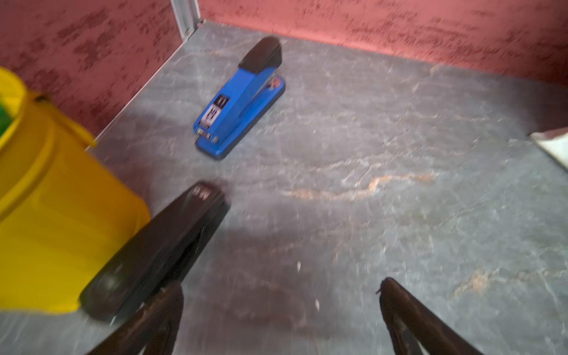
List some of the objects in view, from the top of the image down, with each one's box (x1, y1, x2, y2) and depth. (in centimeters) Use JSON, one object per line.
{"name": "blue stapler", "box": [193, 36, 285, 160], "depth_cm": 22.6}
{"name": "black stapler", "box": [80, 181, 229, 323], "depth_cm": 12.8}

